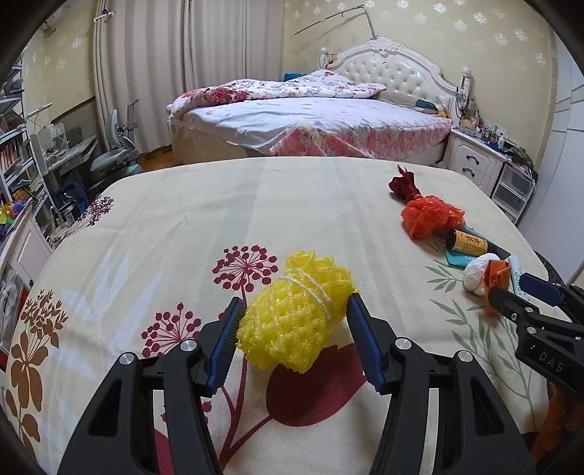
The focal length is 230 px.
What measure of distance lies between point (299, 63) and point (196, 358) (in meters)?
3.61

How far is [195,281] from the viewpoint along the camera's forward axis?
176 millimetres

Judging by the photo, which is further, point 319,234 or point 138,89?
point 138,89

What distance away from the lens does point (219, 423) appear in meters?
0.10

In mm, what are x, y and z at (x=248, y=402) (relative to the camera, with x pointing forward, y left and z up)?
(110, 28, -95)

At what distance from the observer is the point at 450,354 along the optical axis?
0.12 metres

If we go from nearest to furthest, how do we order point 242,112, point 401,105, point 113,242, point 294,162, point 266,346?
point 266,346, point 113,242, point 294,162, point 242,112, point 401,105

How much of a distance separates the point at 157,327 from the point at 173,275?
53 millimetres

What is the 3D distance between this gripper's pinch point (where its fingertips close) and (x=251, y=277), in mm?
63

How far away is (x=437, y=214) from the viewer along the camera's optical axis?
19.3 cm

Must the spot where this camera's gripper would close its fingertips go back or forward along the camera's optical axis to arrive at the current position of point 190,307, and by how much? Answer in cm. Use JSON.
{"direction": "forward", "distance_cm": 2.8}

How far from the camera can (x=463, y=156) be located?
1327mm

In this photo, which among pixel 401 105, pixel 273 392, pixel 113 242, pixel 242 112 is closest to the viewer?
pixel 273 392

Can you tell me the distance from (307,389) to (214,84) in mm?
2990

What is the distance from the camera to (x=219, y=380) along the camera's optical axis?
2.58 inches

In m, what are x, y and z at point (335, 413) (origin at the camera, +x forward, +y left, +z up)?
(0.105, -0.024, -0.101)

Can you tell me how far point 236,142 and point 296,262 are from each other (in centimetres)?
74.0

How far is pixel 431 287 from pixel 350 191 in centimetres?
16.8

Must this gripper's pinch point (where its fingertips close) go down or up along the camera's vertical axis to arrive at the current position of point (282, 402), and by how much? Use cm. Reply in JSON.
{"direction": "down", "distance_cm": 6.0}

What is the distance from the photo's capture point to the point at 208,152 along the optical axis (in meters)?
1.15

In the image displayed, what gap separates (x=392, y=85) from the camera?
172.2cm

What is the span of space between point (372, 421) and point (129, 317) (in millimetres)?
197

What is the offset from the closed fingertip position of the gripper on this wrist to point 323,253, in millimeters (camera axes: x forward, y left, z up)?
(74, -27, 28)

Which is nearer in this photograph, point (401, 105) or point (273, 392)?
point (273, 392)

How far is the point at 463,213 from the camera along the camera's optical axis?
0.675 ft

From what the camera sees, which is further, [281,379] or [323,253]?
[323,253]

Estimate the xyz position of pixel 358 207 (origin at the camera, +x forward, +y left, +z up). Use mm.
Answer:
(261, -77, 46)
